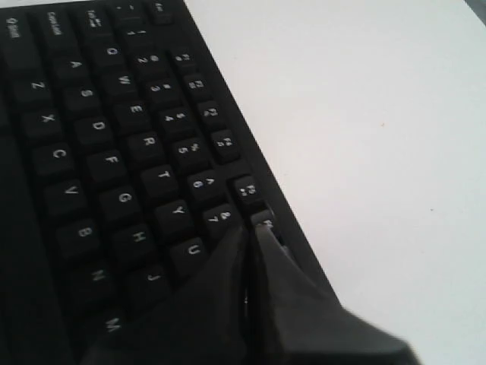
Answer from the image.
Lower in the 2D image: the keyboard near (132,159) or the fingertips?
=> The fingertips
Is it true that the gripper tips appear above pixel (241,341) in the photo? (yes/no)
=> Yes
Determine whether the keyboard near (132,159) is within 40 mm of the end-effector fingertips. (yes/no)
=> No
